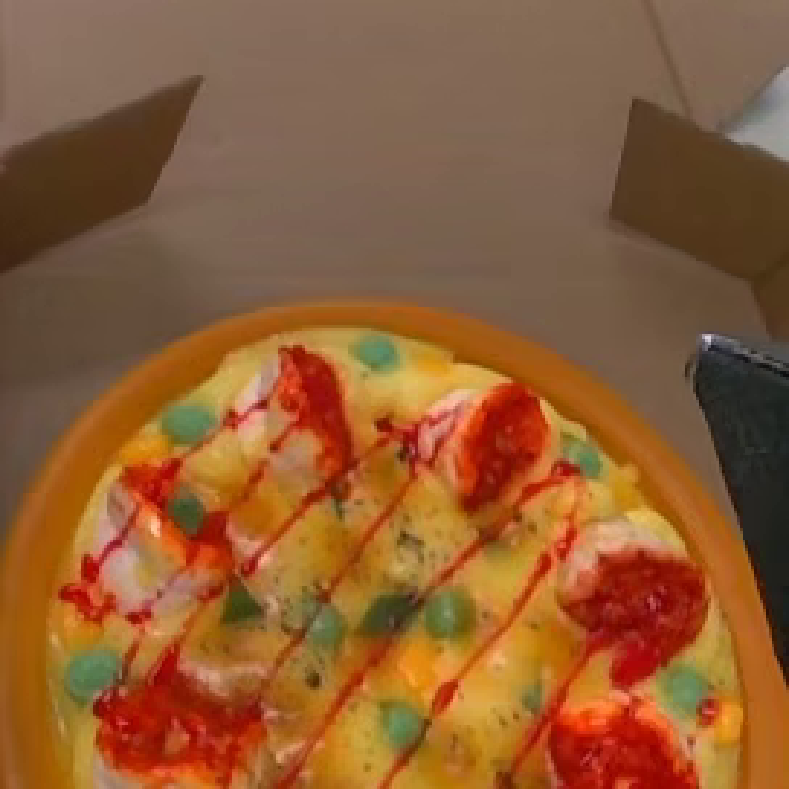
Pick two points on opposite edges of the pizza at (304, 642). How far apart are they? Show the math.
Real span ≈ 13.6 cm
Endpoints: (53, 642), (729, 642)
Apparent span = 729 − 53 = 676 px
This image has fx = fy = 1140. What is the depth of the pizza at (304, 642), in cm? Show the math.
Distance from the camera = focal length × real span / apparent span = 1140 × 13.6 / 676 = 22.9 cm
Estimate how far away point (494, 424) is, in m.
0.248
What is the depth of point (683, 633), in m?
0.230
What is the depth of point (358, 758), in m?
0.217
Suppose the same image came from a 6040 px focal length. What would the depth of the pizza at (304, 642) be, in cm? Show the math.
Distance from the camera = focal length × real span / apparent span = 6040 × 13.6 / 676 = 121.5 cm
